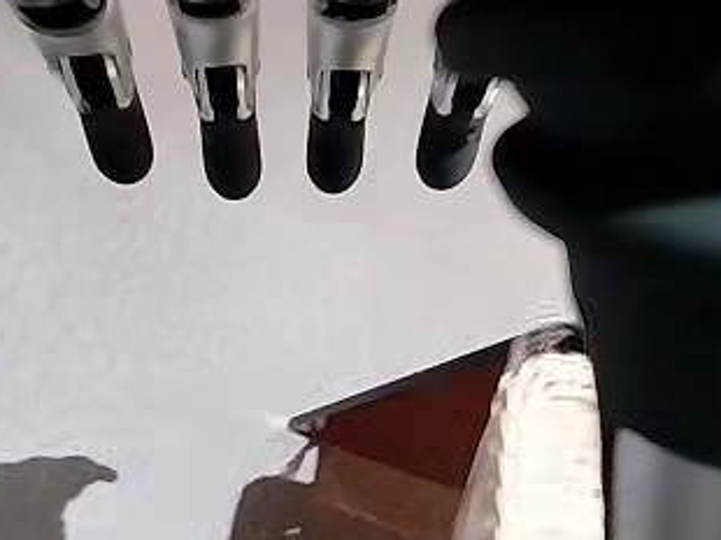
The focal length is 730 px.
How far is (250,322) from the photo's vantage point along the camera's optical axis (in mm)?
660

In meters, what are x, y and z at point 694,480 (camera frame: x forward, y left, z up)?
(0.074, -0.031, -0.020)

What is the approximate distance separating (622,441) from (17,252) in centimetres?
57.6

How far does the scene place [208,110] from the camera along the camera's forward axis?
0.176 meters

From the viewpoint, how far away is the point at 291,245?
2.399 ft

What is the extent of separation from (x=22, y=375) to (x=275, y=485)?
227 mm

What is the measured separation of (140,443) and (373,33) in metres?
0.466

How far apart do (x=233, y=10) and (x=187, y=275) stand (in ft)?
1.693

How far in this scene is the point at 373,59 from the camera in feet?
0.564

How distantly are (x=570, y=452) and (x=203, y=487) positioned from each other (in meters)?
0.332

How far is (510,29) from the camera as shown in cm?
6.6

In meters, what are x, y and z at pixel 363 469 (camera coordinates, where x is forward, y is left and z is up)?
(0.655, -0.004, -0.182)

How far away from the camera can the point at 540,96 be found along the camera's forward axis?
0.219 feet

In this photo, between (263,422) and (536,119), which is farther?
(263,422)

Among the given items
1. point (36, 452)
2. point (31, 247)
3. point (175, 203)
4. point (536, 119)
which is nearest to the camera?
point (536, 119)

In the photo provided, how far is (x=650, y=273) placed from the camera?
0.066m

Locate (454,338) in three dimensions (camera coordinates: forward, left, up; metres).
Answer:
(0.802, -0.099, -0.075)

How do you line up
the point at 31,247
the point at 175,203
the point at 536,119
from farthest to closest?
the point at 175,203, the point at 31,247, the point at 536,119

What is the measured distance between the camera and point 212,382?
2.000 ft

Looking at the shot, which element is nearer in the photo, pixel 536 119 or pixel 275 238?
pixel 536 119

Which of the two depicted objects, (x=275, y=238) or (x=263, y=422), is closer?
(x=263, y=422)

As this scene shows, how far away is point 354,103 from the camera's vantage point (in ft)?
0.600

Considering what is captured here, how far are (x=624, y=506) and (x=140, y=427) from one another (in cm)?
52.6
